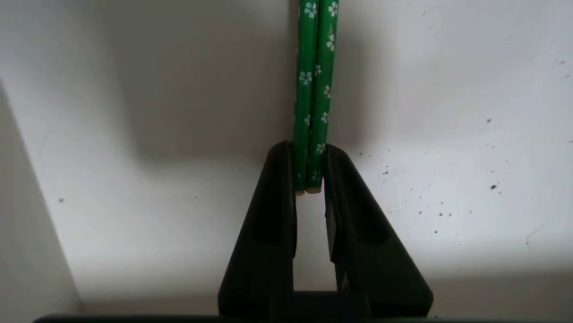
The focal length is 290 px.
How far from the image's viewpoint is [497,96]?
0.130 meters

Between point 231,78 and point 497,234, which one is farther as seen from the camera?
point 497,234

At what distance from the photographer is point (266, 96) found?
12.4cm

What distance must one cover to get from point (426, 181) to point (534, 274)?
0.111m

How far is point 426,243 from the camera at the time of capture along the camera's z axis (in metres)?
0.164

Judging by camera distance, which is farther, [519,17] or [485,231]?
[485,231]

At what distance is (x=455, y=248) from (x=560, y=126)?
0.079m

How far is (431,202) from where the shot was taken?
152 mm

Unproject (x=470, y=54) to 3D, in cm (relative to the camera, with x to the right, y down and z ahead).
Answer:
(7.7, -4.4, 12.1)

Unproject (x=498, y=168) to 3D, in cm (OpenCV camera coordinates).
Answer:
(10.7, 0.3, 14.7)

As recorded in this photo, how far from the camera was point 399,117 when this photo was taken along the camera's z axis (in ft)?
0.428

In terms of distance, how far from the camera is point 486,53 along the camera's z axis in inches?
4.77

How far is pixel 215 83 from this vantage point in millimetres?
119

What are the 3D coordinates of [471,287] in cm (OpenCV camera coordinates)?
(11.7, 7.9, 18.4)

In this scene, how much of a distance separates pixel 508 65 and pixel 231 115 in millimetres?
120

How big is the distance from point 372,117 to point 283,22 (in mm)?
54

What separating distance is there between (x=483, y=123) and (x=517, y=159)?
0.031 meters

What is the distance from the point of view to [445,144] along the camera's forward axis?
0.138 meters

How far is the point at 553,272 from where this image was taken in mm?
184

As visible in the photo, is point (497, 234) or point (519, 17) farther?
point (497, 234)

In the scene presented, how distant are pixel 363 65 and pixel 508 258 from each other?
0.500 ft
